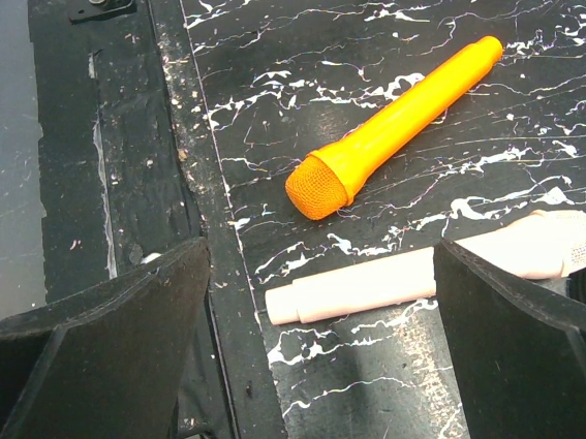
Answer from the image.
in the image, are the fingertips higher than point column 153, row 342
Yes.
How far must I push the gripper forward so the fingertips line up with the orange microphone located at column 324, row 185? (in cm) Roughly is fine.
The orange microphone is 11 cm ahead.
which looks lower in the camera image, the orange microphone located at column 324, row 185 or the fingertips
In the camera image, the fingertips appear lower than the orange microphone located at column 324, row 185.
